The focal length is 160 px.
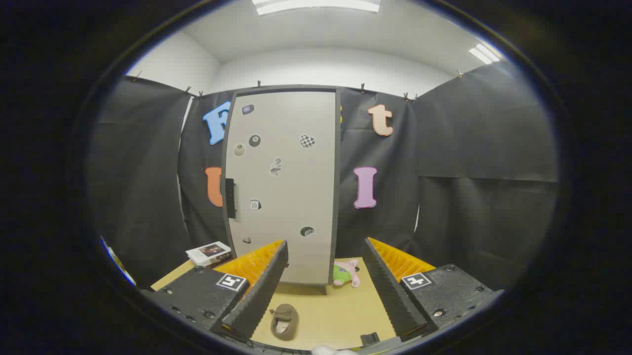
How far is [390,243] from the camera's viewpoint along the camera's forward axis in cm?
100.3

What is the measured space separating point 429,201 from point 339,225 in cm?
64.2

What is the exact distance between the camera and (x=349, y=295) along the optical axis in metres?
0.541

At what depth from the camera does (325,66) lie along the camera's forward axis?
0.998 metres

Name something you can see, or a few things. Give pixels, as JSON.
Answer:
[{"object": "brown shoe", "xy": [283, 321]}, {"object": "cabinet", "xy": [284, 187]}]

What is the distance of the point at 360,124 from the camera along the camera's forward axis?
3.353 ft

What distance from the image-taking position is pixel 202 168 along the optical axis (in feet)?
3.010

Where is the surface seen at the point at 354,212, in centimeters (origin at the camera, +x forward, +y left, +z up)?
(103.3, -22.9, -25.9)

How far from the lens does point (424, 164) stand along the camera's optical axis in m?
0.892

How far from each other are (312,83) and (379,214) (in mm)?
1218

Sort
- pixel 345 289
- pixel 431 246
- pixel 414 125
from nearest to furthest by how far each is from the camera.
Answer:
pixel 345 289
pixel 431 246
pixel 414 125

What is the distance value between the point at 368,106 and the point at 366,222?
95.7cm

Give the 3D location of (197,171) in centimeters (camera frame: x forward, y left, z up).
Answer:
(90.5, 90.0, 6.2)

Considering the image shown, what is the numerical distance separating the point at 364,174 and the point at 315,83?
34.18 inches

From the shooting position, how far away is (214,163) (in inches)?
36.52

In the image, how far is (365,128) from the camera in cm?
102.1

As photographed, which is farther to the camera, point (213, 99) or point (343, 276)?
point (213, 99)

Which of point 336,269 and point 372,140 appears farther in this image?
point 372,140
